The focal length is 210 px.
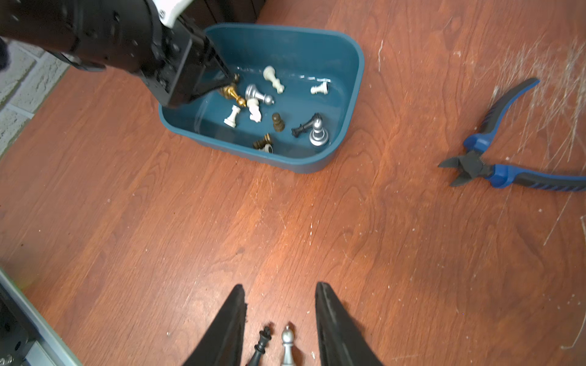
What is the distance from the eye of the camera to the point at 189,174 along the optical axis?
1.011 ft

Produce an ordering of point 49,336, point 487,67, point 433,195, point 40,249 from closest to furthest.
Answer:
point 433,195, point 487,67, point 49,336, point 40,249

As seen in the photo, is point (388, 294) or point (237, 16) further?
point (237, 16)

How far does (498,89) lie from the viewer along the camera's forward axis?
0.247 metres

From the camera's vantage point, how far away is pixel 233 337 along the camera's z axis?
0.074 m

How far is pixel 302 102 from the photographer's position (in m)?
0.296

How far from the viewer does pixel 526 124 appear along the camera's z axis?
229 mm

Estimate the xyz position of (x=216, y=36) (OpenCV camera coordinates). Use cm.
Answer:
(-10.0, -19.9, 30.4)

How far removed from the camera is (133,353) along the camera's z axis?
0.818ft

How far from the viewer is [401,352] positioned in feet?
0.644

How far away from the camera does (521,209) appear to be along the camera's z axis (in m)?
0.208

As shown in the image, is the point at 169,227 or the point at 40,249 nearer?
the point at 169,227

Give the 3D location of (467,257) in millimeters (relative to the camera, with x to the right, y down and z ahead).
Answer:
(185, 72, 207)

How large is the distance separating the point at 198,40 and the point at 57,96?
1.597 feet

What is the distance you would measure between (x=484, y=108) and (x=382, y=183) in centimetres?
14.8

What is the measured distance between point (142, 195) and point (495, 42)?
52.9 cm

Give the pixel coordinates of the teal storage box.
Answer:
(354,95)

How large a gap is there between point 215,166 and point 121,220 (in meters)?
0.165
